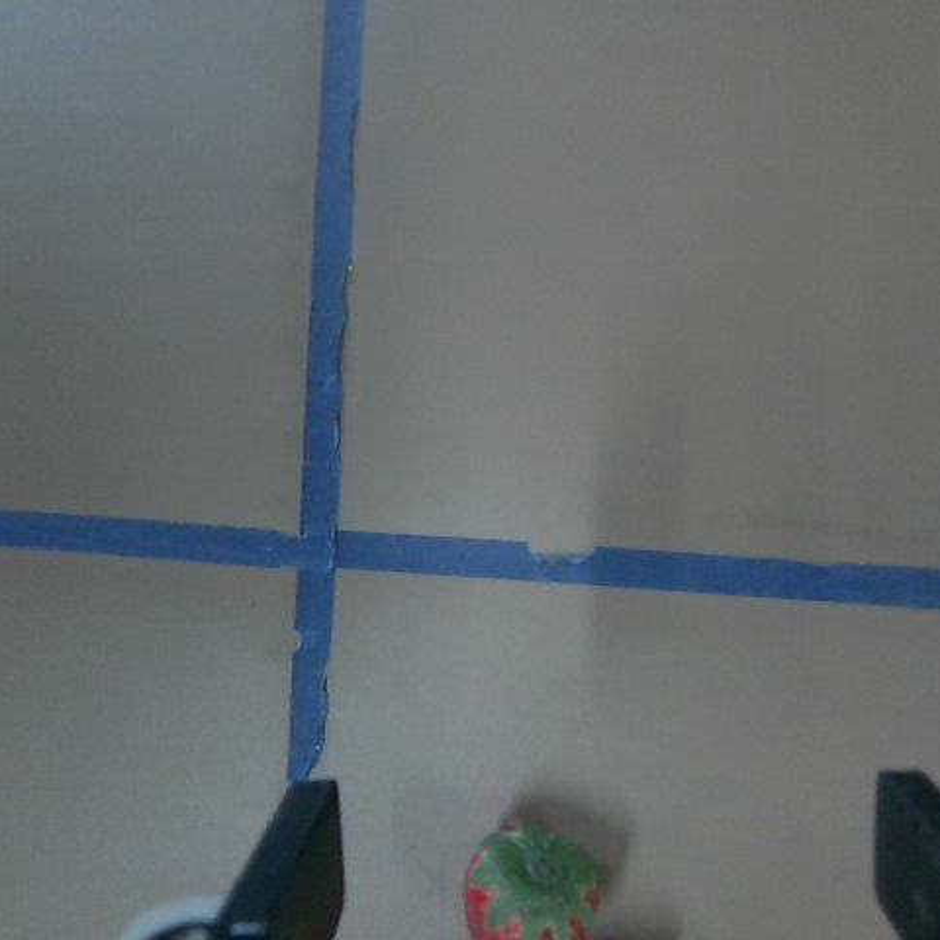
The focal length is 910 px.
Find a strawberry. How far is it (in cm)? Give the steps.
Location: (533, 890)
Opposite edges: (465, 881), (596, 881)
Size in the image = 596 - 465 = 131 px
Real size ≈ 3.0 cm
Depth = focal length * real size / size in the image = 910 * 3.0 / 131 = 20.8 cm
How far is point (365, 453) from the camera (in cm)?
22.9
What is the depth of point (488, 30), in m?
0.225
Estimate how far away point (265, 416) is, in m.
0.231
